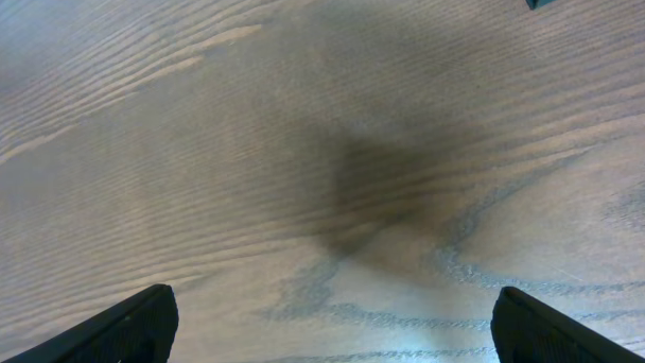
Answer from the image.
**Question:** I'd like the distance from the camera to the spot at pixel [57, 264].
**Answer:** 12.4 inches

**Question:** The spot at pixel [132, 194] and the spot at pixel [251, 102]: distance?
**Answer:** 5.3 inches

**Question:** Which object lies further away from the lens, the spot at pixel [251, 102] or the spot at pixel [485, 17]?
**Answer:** the spot at pixel [251, 102]

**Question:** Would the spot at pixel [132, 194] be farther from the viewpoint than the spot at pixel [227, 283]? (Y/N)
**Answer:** Y

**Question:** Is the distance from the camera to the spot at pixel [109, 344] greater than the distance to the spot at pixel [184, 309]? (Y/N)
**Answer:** N

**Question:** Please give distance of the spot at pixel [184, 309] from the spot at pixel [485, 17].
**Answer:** 11.7 inches

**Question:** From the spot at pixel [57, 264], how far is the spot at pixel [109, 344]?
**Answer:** 12.5 inches

